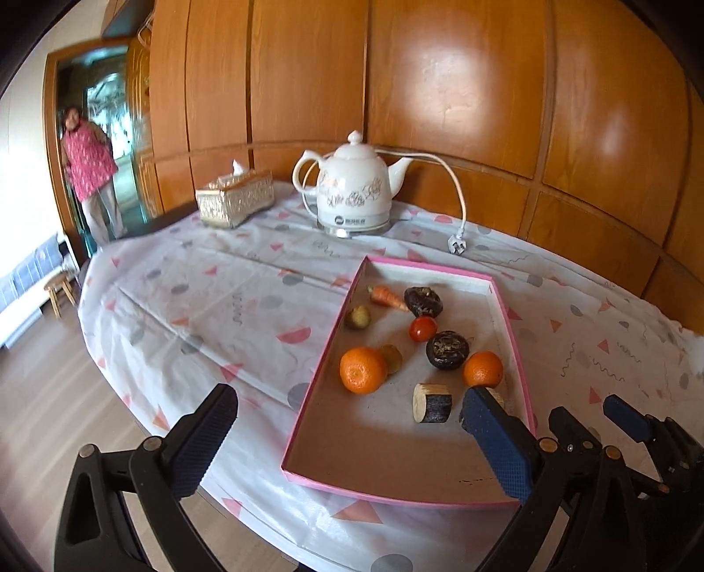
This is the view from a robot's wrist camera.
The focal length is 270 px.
Suppose the round fruit near x=363, y=366 and the carrot were shifted, keeping their distances from the camera, so it looked straight through both. Which would be at the back, the round fruit near x=363, y=366 or the carrot?
the carrot
With two side-by-side cameras at this spot, which would have the smaller pixel offset between views: the carrot or the round fruit near x=363, y=366?
the carrot
